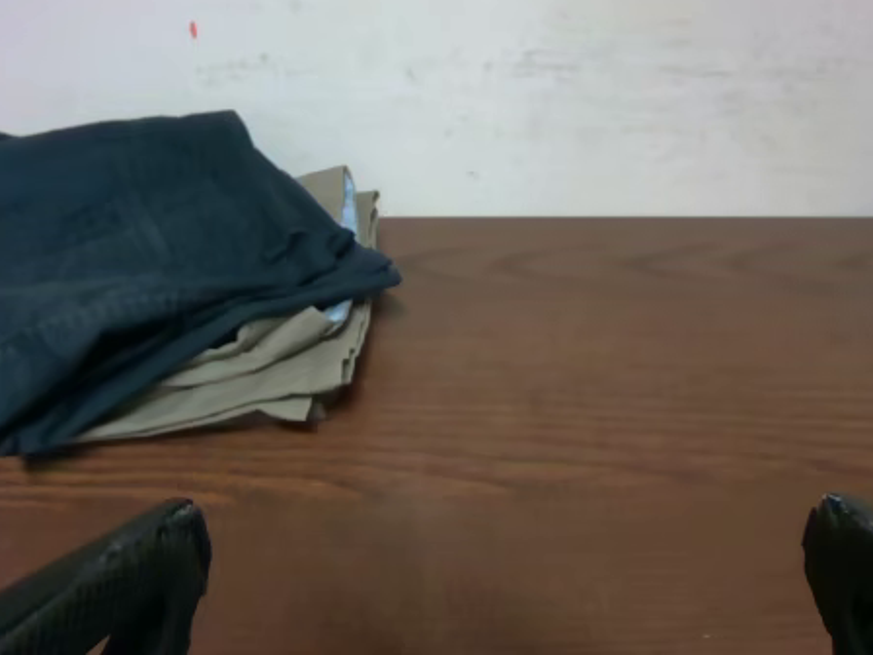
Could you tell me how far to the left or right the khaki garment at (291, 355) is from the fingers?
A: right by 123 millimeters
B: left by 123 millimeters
B
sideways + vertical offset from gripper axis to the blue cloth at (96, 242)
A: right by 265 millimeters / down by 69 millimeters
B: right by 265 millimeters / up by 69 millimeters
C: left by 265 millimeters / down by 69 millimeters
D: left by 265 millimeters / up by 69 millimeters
C
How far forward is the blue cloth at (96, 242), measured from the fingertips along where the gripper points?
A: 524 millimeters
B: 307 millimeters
B
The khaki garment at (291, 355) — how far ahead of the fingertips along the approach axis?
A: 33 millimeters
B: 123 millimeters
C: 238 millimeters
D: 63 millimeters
C
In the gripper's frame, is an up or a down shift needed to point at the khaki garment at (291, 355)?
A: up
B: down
B
